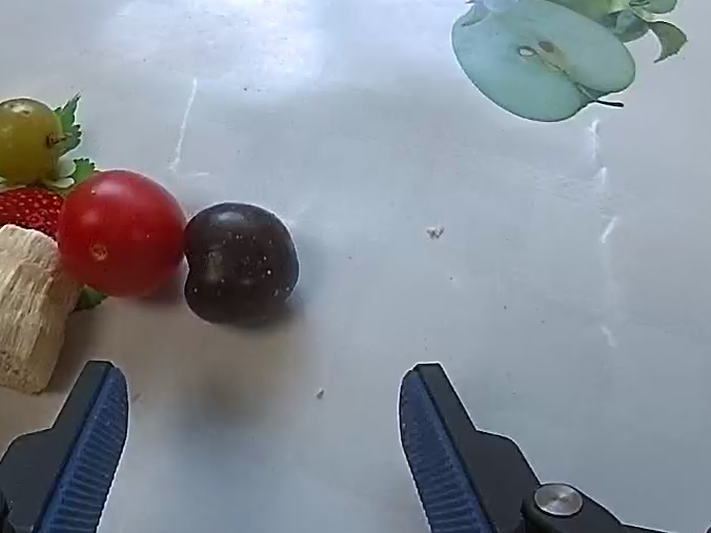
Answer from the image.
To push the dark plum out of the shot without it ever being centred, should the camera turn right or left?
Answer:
Right
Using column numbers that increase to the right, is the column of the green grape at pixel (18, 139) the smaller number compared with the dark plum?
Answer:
Yes
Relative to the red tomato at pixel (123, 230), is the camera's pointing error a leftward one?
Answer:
No
